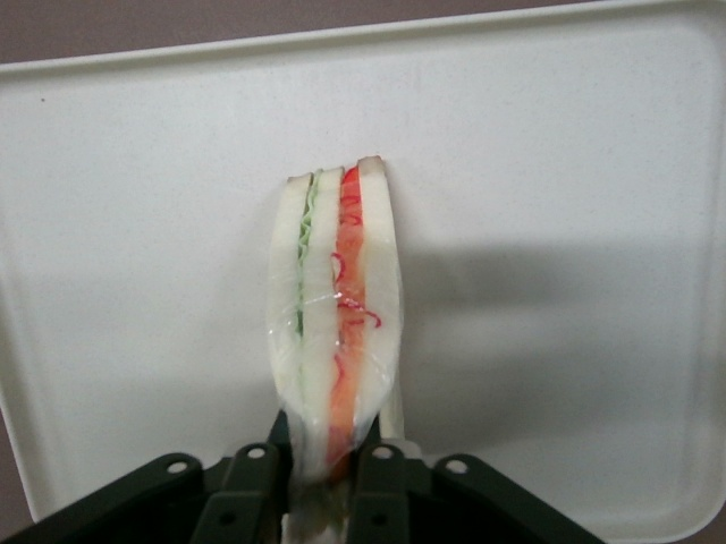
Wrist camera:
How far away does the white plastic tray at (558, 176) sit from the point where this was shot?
20.4 cm
